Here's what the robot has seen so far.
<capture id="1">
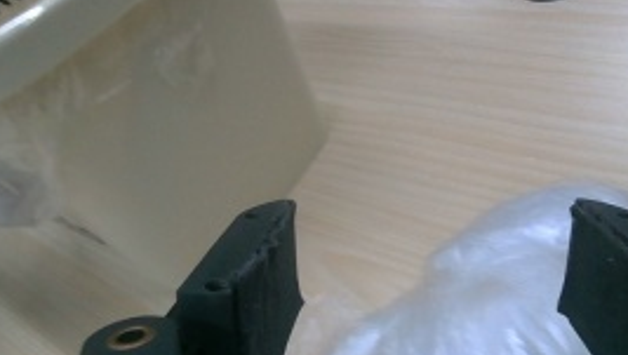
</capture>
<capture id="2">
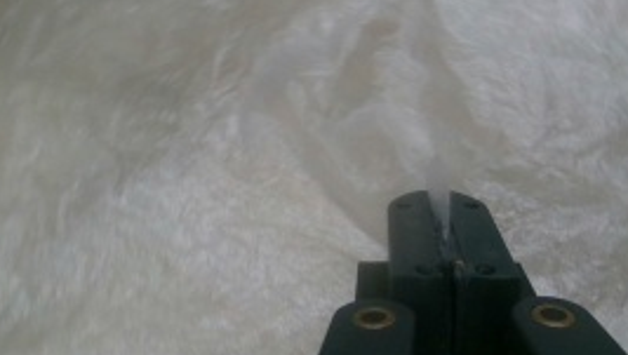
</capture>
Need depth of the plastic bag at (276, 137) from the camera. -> 14.0 centimetres.
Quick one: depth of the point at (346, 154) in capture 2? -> 13.4 centimetres.
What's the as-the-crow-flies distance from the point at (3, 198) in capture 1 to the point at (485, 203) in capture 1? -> 21.8 centimetres.
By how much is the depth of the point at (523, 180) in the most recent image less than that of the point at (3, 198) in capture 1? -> 11.9 centimetres.
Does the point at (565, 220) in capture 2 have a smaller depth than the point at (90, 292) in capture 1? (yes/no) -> Yes.
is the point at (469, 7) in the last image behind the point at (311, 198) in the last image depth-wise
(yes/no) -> Yes.
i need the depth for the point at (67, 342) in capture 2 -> 12.1 centimetres.
